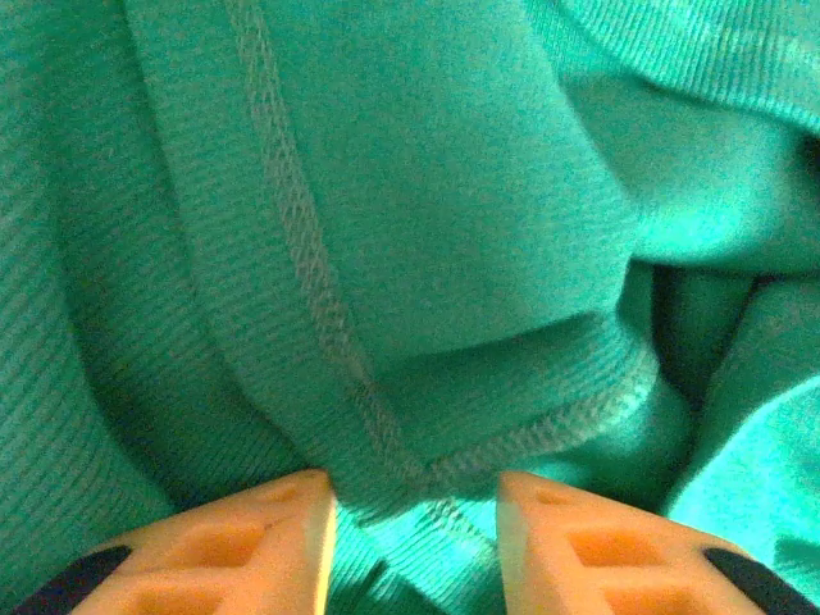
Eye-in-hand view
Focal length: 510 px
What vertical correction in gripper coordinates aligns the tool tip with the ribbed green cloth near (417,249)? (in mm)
up by 45mm
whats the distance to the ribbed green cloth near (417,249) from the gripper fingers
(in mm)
46mm
